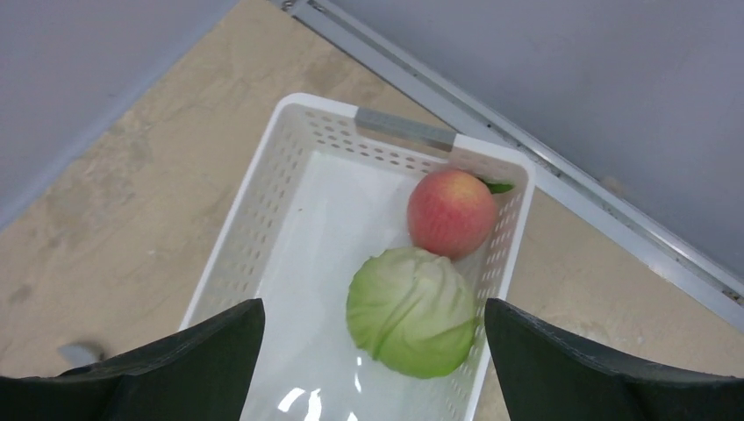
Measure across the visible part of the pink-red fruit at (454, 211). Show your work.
Physical size ≈ 7.1 cm
Edge pixels: (411, 193), (494, 228)
Size in the image = √((494 − 411)² + (228 − 193)²) = 90 px
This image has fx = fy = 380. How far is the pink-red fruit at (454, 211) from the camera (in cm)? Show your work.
Distance = focal length × physical size ÷ size in the image = 380 × 7.1 ÷ 90 = 30.0 cm
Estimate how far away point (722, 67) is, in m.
0.224
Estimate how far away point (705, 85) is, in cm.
23.9
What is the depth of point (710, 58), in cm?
22.5
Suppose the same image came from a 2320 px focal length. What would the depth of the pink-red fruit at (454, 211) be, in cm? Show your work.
Distance = focal length × physical size ÷ size in the image = 2320 × 7.1 ÷ 90 = 183.0 cm
